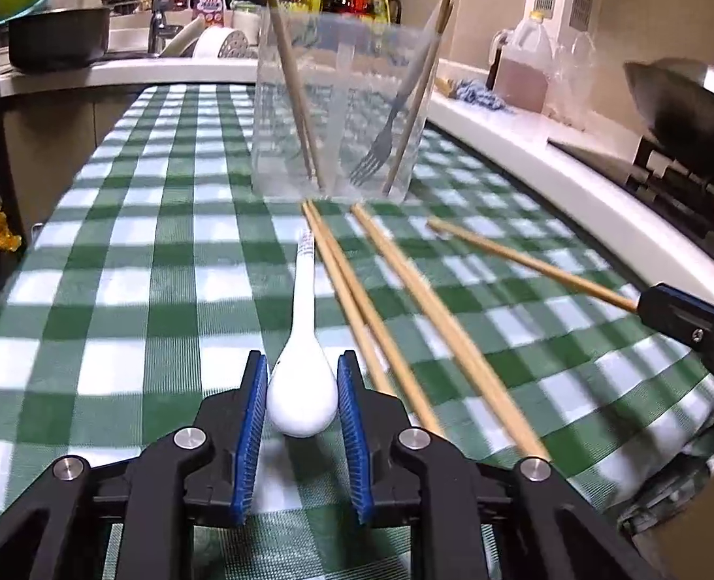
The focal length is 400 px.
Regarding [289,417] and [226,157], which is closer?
[289,417]

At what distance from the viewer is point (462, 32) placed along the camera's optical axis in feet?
2.769

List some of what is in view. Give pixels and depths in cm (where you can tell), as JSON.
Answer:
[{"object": "chopstick", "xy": [531, 261], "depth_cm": 30.2}, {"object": "white spoon", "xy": [303, 358], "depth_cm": 12.3}, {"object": "fork", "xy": [379, 142], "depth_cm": 32.3}, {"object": "clear plastic cup", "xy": [336, 104]}]

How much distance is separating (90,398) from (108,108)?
714 mm

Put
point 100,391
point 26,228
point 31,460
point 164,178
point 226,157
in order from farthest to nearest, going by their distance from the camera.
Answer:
1. point 26,228
2. point 226,157
3. point 164,178
4. point 100,391
5. point 31,460

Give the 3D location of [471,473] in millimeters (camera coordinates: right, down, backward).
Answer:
(24, 38, -74)

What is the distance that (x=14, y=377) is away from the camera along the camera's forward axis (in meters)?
0.131

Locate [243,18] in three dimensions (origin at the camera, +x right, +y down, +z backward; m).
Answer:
(-0.322, -0.822, -0.980)

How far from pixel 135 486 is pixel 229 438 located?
26 mm

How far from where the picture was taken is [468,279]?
0.276m

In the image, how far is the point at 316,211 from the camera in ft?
1.029

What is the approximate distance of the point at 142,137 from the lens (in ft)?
1.304

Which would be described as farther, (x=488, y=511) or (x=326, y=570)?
(x=326, y=570)

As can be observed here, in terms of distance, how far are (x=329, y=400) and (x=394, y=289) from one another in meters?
0.137

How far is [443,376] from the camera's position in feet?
0.643

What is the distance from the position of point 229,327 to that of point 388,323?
85mm

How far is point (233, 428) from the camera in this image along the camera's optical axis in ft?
0.281

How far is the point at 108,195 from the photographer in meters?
0.276
